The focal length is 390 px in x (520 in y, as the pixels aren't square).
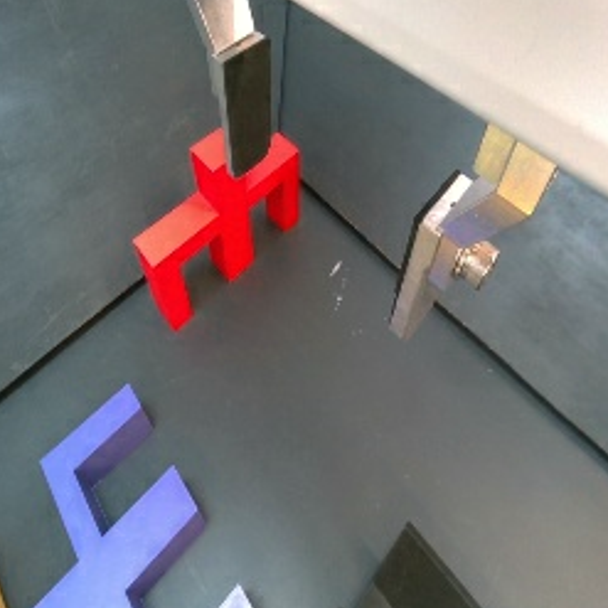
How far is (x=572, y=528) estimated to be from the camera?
27.4cm

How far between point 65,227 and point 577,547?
43.3 centimetres

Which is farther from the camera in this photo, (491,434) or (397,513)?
(491,434)

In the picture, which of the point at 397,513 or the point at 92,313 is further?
the point at 92,313

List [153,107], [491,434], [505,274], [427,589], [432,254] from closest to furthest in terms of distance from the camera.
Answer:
[432,254] < [427,589] < [491,434] < [505,274] < [153,107]

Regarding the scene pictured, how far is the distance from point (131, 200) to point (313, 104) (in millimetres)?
204

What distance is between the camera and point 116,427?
0.881 feet

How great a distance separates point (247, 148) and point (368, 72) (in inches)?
9.98

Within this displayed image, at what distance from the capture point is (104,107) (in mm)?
334

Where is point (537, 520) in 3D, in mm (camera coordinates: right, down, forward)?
(167, 116, 276)

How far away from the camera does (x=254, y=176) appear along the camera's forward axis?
13.27 inches

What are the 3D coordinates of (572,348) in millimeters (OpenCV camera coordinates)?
(209, 26, 302)

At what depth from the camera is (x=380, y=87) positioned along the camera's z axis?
381 mm

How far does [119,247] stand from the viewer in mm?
345

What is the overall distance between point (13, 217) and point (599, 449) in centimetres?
48.2

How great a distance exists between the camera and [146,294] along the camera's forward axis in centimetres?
35.9

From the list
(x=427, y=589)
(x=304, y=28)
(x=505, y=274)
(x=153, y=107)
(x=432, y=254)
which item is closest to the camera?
(x=432, y=254)

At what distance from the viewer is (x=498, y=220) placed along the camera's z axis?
107 mm

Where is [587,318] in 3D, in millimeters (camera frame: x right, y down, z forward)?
(217, 8, 298)

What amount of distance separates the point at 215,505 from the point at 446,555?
0.163 m

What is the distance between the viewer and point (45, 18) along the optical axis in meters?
0.305

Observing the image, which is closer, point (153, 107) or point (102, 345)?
point (102, 345)

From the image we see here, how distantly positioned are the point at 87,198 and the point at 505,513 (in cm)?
38.4
